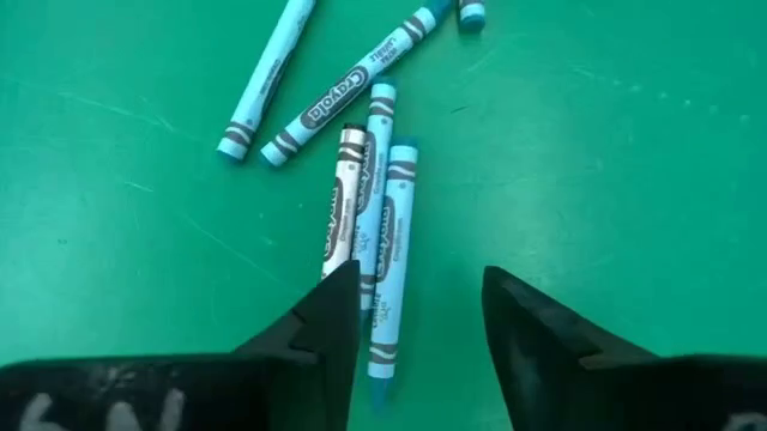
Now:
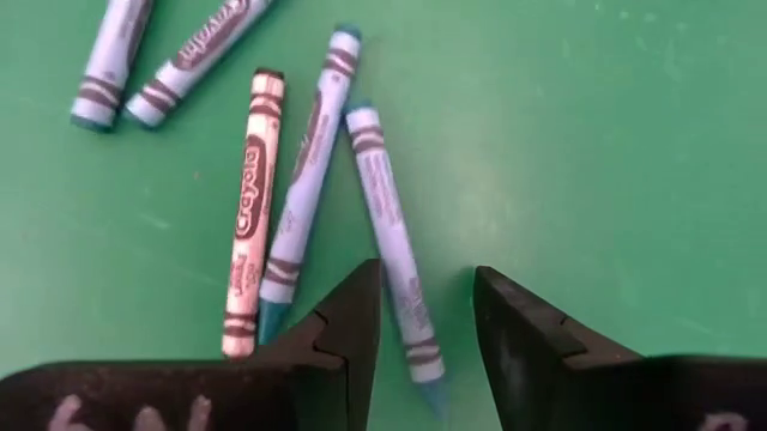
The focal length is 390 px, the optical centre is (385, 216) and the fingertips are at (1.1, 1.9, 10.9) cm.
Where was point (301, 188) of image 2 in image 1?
[367, 216]
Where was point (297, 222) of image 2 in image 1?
[369, 242]
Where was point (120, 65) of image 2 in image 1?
[257, 114]
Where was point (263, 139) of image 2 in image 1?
[341, 179]
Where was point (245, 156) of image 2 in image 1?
[331, 194]
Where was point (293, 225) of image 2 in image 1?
[367, 244]
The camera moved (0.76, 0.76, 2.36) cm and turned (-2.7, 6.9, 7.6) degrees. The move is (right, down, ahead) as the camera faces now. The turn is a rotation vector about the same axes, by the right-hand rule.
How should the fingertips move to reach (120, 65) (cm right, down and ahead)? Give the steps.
Match in image 1: (257, 114)
Lens distortion: small
With the camera's turn undone = (257, 114) rotated by (2.7, -6.9, -7.6) degrees = (186, 111)
Shift in x = 186 - 120 = 66 px
Pixels from centre = 186 - 385 = -199 px
Depth = (focal length · move right - pixels from centre · move ahead) / shift = (390 · 0.76 - (-199) · 2.36) / 66 = (296.4 - (-469.64)) / 66 = 766.04 / 66 = 11.6 cm
Right of the camera ≈ -8.0 cm
Down from the camera ≈ -4.6 cm
Offset = (right, down, depth) - fingertips = (-8.0, -4.6, 11.6) - (1.1, 1.9, 10.9) = (-9.1, -6.5, 0.7) cm
Would the fingertips close on that exact spot? no
